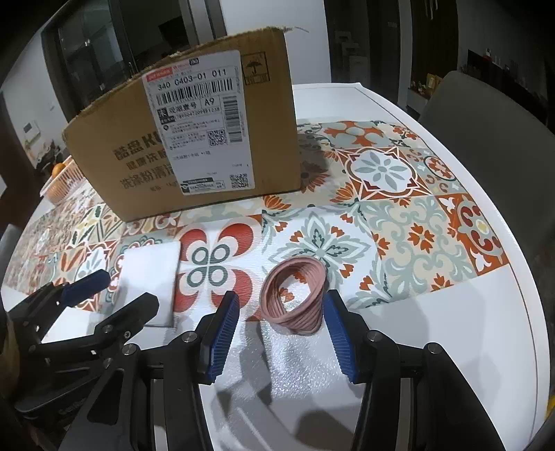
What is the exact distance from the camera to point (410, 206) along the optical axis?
17.4 cm

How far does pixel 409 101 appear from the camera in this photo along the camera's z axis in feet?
5.294

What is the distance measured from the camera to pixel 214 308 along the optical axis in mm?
144

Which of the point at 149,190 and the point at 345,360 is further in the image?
the point at 149,190

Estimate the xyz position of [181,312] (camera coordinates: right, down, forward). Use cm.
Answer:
(-7.5, 5.6, 14.4)

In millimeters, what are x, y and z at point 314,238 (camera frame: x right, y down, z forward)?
(27, 0, 169)

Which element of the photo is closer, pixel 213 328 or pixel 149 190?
pixel 213 328

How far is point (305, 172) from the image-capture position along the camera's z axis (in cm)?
22.1

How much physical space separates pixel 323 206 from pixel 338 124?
0.187m

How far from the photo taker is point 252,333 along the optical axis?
0.427 ft

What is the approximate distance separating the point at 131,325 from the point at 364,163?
0.259 metres

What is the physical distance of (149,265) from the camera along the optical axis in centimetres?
17.3

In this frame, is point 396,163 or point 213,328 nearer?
point 213,328

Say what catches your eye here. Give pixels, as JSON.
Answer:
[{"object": "grey chair", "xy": [486, 118]}, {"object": "pink ribbed soft ring", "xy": [295, 295]}]

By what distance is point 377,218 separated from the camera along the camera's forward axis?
172 mm

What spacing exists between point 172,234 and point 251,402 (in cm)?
16.7

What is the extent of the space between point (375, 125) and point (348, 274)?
0.868 ft

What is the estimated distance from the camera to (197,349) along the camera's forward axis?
0.071m
